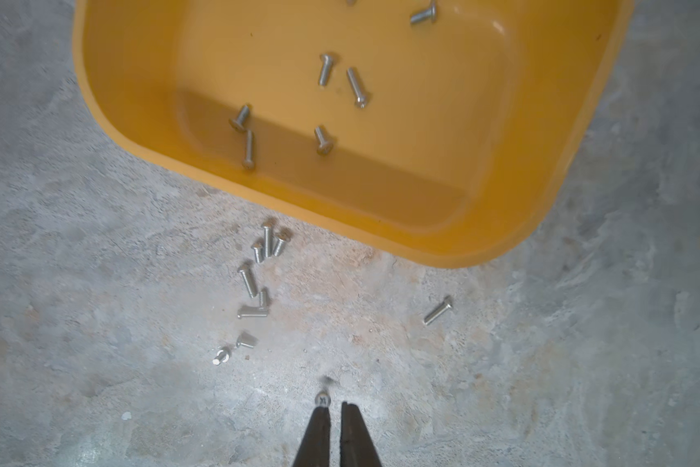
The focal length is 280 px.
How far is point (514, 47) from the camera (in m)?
0.177
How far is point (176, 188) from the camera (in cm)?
21.2
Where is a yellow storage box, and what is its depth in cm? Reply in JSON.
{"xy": [485, 127], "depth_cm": 18.6}
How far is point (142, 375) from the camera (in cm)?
22.9
